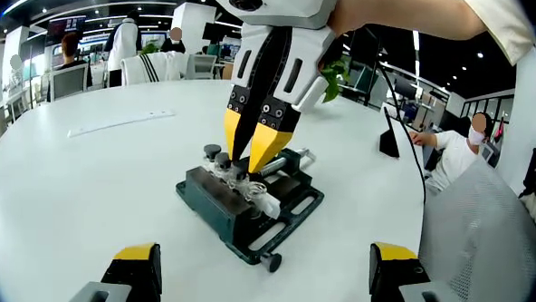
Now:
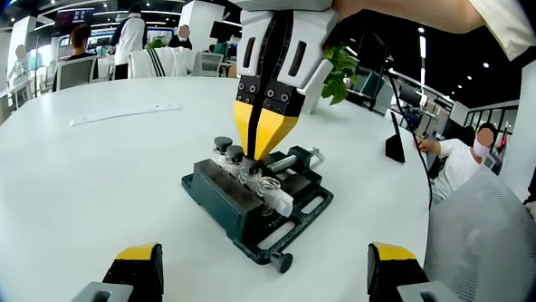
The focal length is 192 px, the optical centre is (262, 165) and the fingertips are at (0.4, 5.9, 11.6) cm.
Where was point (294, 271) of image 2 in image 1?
[284, 271]
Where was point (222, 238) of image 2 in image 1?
[215, 241]
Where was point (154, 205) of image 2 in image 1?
[150, 212]
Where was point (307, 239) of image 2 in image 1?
[297, 239]
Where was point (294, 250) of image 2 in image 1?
[284, 250]
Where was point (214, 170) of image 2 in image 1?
[204, 176]
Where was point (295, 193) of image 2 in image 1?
[284, 195]
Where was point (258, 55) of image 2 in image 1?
[251, 68]
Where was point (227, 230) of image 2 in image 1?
[219, 233]
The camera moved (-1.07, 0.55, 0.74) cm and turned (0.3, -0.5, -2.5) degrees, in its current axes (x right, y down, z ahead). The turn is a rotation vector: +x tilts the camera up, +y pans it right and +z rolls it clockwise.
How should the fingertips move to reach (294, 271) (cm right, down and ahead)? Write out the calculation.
In image 1: (284, 271)
Lens distortion: too large to triangulate
Estimated depth ≈ 14.5 cm
Right of the camera ≈ 2.7 cm
Down from the camera ≈ 9.0 cm
Offset = (right, down, depth) − fingertips = (2.7, 9.0, 14.5) − (0.4, 5.9, 11.6) = (2.3, 3.1, 2.9) cm
If I closed now, would that point be between the fingertips? no
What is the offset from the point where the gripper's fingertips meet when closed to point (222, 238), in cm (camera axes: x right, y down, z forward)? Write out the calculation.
In image 1: (215, 241)
Lens distortion: small
Corrected for the turn = (215, 241) rotated by (-0.3, 0.5, 2.5) degrees = (213, 240)
Parallax in x = 213 − 222 = -9 px, too small to triangulate
Estimated depth ≈ 16.2 cm
Right of the camera ≈ -3.6 cm
Down from the camera ≈ 6.6 cm
Offset = (right, down, depth) − fingertips = (-3.6, 6.6, 16.2) − (0.4, 5.9, 11.6) = (-4.0, 0.7, 4.6) cm
If I closed now, would that point be between the fingertips? no
